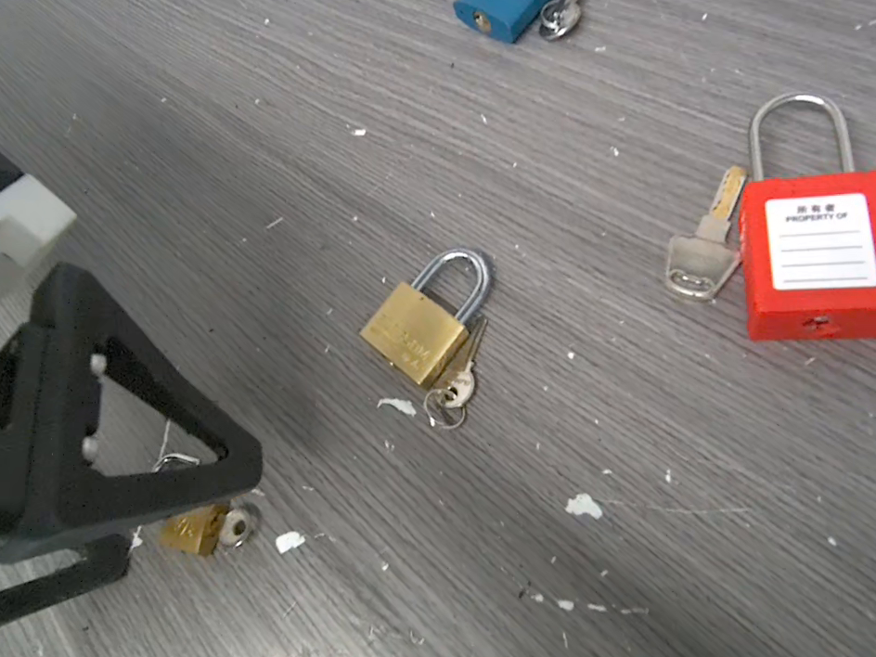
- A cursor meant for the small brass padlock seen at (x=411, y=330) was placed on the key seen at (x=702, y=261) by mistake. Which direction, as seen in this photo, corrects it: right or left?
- Left
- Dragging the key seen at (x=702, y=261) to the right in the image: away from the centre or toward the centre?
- Away from the centre
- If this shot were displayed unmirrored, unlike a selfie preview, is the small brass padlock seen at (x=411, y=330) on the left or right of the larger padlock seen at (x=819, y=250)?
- Left
